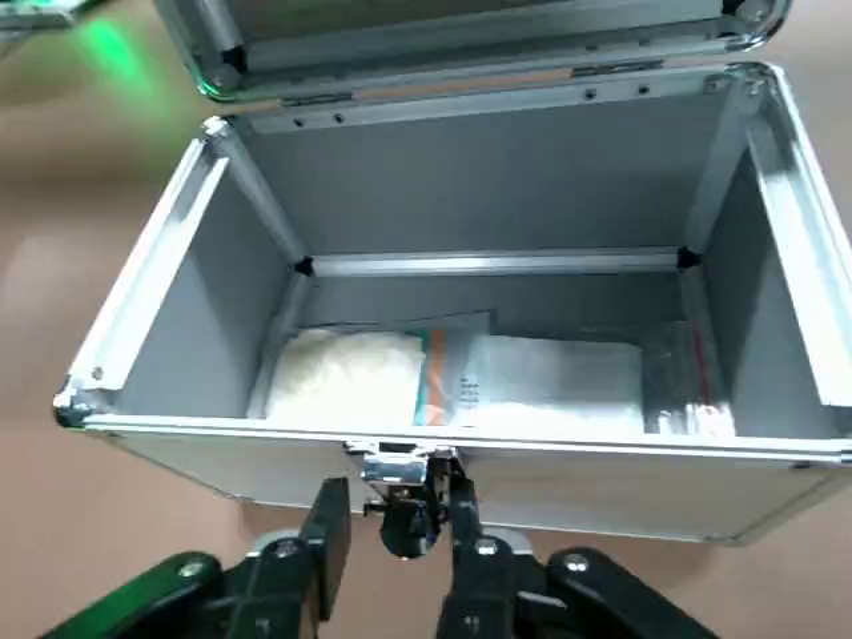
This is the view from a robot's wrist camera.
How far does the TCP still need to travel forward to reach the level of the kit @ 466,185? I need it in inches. 4.9 in
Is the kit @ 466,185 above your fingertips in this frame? Yes
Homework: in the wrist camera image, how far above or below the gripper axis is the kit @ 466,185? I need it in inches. Up by 4.4 in
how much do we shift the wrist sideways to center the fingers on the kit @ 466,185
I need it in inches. Right by 1.1 in
